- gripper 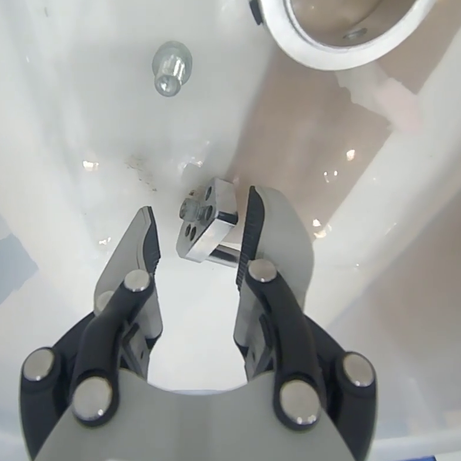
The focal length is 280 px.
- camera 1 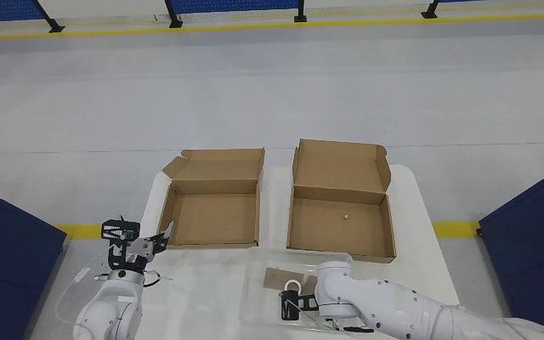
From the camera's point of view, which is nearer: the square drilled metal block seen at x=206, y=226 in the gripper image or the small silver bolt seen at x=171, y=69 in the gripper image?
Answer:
the small silver bolt
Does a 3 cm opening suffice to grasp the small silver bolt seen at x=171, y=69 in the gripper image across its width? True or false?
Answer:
true
